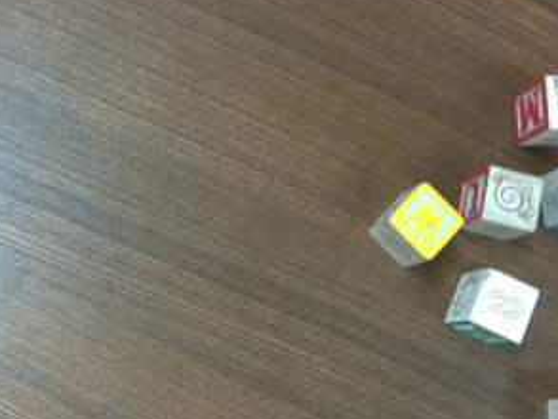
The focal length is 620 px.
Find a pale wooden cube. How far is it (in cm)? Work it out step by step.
Pixel: (499, 191)
Edges: (461, 196), (537, 210)
Apparent size = √((537 - 461)² + (210 - 196)²) = 77 px
Physical size ≈ 3.8 cm
Distance from the camera = focal length × physical size / apparent size = 620 × 3.8 / 77 = 30.6 cm
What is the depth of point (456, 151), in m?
0.35
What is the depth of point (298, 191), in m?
0.34
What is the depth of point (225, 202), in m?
0.34
